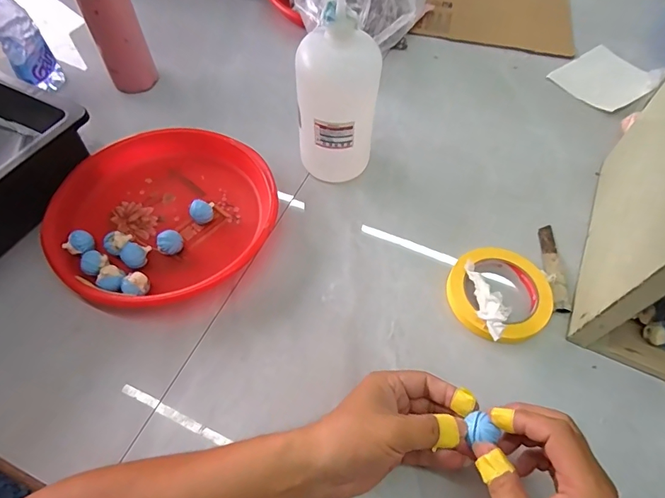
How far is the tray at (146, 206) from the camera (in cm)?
51.2
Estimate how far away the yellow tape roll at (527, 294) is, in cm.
46.9
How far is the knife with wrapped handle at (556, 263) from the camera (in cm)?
49.6
